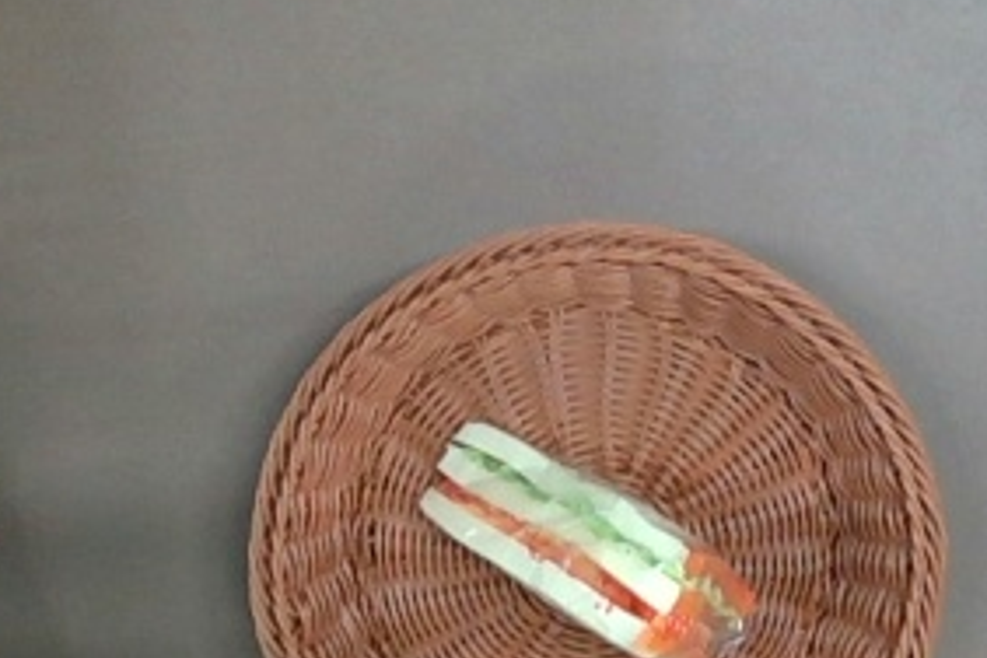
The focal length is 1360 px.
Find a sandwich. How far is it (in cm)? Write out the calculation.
Location: (596, 547)
Opposite edges: (556, 608), (624, 494)
Span in pixels = √((624 − 556)² + (608 − 494)²) = 133 px
Actual span ≈ 5.1 cm
Depth = focal length × actual span / span in pixels = 1360 × 5.1 / 133 = 52.2 cm
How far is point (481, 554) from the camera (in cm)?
56.0
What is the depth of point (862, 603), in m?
0.594
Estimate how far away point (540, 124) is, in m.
0.595
